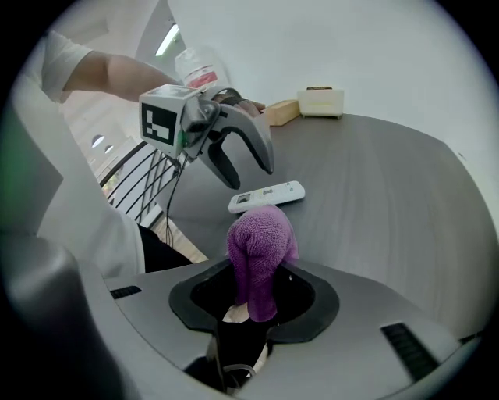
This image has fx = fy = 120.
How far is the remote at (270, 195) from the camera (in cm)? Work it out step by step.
Physical span ≈ 13.9 cm
Endpoints: (228, 206), (304, 188)
Span in the image = sqrt((304 - 228)^2 + (206 - 188)^2) = 78 px
Depth = focal length * physical span / span in the image = 120 * 13.9 / 78 = 21.4 cm
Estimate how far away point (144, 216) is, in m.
2.014
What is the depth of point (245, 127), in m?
0.131
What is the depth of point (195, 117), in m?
0.107
